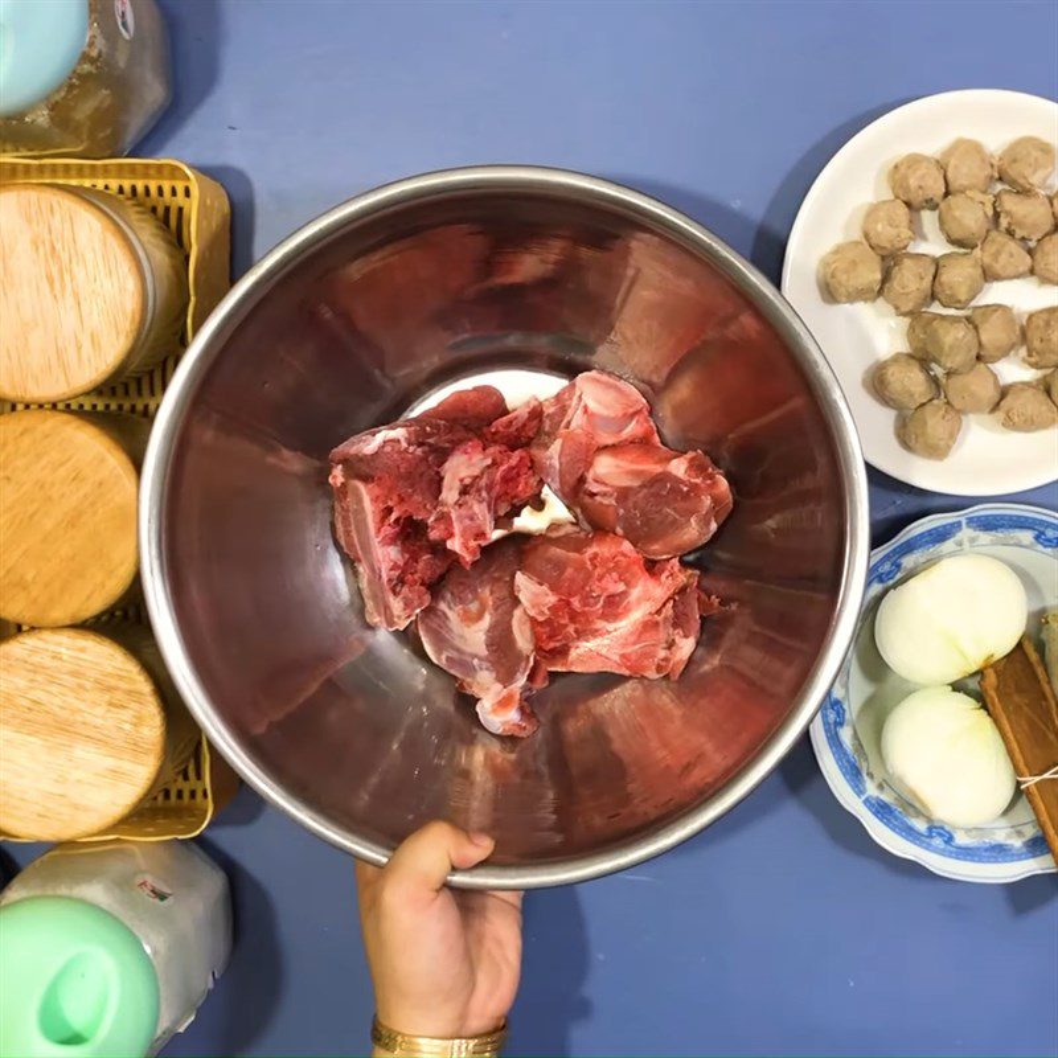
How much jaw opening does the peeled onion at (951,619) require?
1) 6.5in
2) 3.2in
2
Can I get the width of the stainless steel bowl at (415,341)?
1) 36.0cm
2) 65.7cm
1
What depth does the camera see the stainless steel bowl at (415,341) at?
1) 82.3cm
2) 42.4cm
1
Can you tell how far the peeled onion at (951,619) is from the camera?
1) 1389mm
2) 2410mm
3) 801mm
3
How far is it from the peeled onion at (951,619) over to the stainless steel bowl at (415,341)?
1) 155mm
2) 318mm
2
